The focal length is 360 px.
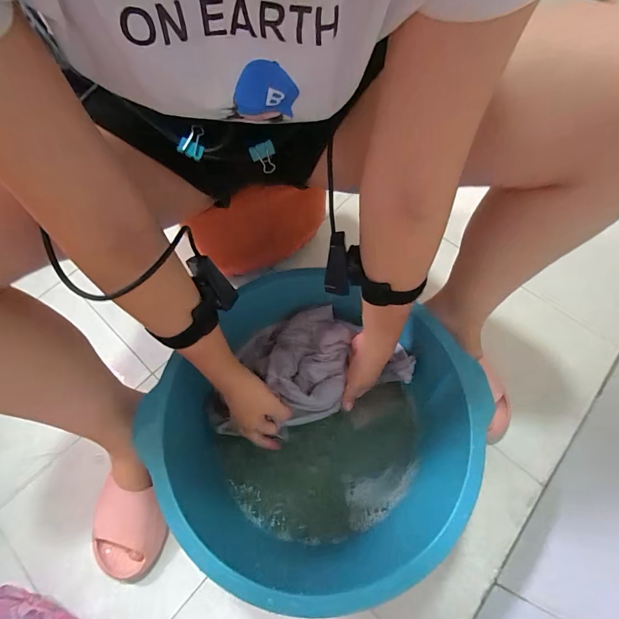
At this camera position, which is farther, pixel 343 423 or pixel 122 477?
pixel 343 423

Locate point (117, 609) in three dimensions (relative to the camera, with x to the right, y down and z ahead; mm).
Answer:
(-266, 416, 504)

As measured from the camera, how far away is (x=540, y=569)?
0.448 m

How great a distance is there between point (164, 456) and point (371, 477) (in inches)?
11.56

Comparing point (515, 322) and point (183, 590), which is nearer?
point (183, 590)

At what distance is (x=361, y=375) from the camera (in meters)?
0.481

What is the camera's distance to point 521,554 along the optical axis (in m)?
0.501

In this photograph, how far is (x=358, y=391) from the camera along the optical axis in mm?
513

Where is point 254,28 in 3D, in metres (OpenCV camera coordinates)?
(-0.032, -0.162, 0.206)

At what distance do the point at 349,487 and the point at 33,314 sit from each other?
18.00 inches

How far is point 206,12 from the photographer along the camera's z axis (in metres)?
0.200

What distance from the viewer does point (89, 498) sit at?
0.564 meters

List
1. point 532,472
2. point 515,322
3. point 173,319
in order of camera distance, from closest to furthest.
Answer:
1. point 173,319
2. point 532,472
3. point 515,322

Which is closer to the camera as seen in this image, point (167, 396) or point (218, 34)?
point (218, 34)

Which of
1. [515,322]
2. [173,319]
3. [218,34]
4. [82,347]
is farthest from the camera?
[515,322]

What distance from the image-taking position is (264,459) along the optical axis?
545mm

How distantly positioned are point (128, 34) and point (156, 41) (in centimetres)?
1.4

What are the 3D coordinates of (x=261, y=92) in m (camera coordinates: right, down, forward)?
(-0.032, -0.144, 0.237)

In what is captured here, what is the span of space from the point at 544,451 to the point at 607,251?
46.0 cm

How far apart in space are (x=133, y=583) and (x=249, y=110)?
627mm

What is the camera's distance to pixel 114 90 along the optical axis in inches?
10.15

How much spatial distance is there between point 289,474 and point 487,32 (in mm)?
542

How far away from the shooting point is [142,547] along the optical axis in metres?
0.498
